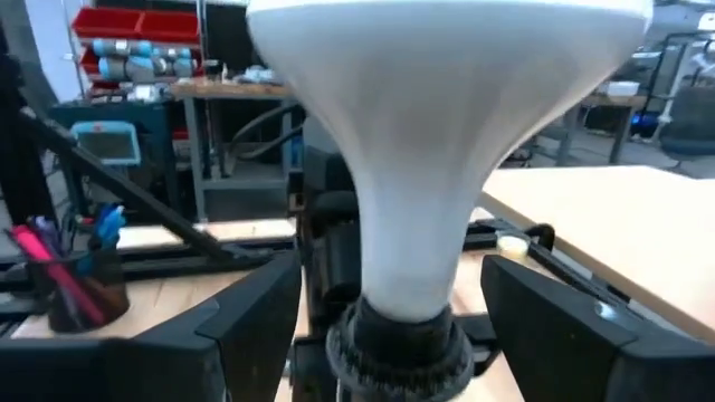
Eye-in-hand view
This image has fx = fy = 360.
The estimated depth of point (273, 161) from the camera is 95.3 inches.
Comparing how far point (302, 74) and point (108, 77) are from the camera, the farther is point (108, 77).
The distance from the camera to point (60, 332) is 15.3 inches.
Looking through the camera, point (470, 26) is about 2.7 inches away.
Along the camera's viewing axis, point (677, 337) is 2.4 inches out.
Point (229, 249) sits 20.5 inches from the camera.
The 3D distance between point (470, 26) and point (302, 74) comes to 1.5 inches.
